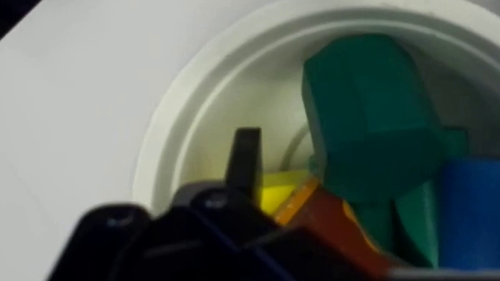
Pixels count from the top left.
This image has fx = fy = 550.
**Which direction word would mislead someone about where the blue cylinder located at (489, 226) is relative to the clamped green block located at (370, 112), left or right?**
left

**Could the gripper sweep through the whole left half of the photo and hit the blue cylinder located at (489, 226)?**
no

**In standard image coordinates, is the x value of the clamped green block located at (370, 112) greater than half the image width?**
yes

